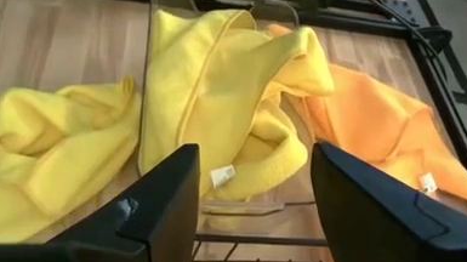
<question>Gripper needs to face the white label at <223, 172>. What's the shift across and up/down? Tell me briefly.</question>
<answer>Move the gripper 1.4 cm left and 12.6 cm down.</answer>
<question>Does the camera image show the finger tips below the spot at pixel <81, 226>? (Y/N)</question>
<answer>N.</answer>
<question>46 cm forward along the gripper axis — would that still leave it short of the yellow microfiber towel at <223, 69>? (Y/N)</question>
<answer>N</answer>
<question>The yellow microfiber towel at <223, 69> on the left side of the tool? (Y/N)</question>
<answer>Y</answer>
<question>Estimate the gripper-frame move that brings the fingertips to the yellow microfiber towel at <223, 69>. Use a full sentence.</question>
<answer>It's 1.5 cm left, 5.1 cm down and 25.6 cm forward in the gripper's frame.</answer>
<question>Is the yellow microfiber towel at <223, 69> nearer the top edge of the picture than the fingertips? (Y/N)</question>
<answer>Y.</answer>
